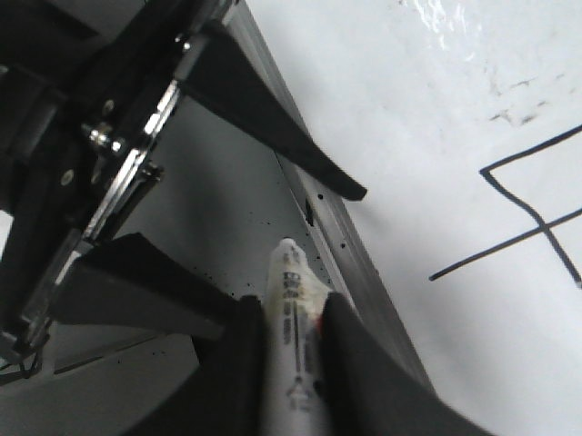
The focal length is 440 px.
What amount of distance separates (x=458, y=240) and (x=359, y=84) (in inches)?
3.86

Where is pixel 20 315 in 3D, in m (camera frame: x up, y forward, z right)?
(-0.037, 0.157, -0.096)

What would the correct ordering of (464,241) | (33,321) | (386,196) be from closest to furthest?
(33,321), (464,241), (386,196)

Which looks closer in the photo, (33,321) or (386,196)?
(33,321)

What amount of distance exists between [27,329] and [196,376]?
120mm

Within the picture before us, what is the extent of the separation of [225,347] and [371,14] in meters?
0.206

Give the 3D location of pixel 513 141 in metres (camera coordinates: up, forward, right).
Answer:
(0.029, 0.194, 0.095)

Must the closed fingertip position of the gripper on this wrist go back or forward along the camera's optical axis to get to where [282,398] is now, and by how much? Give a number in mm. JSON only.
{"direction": "back", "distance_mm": 32}

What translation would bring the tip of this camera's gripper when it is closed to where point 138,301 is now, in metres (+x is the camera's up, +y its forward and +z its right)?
(0.003, 0.021, -0.049)

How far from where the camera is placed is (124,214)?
168 mm

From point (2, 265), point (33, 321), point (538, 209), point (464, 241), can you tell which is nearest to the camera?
point (2, 265)

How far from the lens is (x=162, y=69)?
147 mm

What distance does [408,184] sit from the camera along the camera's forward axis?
0.227 metres

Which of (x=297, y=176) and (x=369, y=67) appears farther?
(x=297, y=176)

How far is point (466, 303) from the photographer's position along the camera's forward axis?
0.690ft

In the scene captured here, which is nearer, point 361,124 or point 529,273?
point 529,273

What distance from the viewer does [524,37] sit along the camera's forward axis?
190 mm

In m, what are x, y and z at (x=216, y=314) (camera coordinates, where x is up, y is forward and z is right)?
(-0.035, 0.146, -0.025)

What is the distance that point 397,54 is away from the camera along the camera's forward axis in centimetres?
22.8

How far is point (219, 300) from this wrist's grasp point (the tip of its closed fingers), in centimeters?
5.1

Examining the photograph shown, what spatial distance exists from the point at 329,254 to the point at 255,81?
14.9cm

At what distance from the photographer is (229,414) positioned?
0.065m

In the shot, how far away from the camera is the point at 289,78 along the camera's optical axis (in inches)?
10.95

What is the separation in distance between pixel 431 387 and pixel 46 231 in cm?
18.7

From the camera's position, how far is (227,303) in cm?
16.0

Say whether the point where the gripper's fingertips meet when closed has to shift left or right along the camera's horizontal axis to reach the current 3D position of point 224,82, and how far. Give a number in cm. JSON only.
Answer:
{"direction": "left", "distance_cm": 2.2}

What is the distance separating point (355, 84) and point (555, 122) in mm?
101
